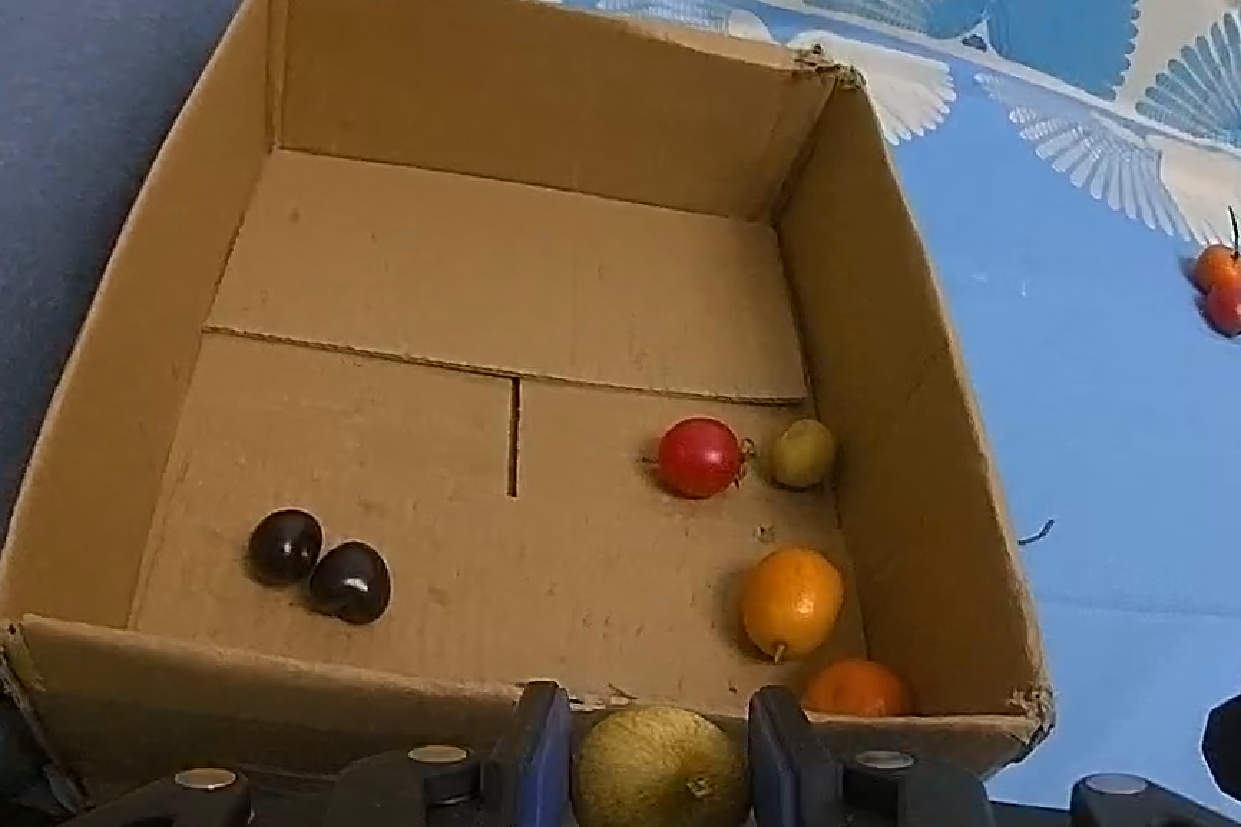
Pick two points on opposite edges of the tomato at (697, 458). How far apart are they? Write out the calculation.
Real span ≈ 3.5 cm
Edge pixels: (654, 458), (745, 458)
Span in pixels = 745 − 654 = 91 px
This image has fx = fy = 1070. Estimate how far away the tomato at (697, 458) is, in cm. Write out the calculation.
Depth = focal length × real span ÷ span in pixels = 1070 × 3.5 ÷ 91 = 41.2 cm
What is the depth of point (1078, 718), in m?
0.423
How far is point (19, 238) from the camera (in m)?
0.300
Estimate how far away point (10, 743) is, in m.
0.275
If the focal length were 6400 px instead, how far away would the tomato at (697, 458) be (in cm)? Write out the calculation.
Depth = focal length × real span ÷ span in pixels = 6400 × 3.5 ÷ 91 = 246.2 cm
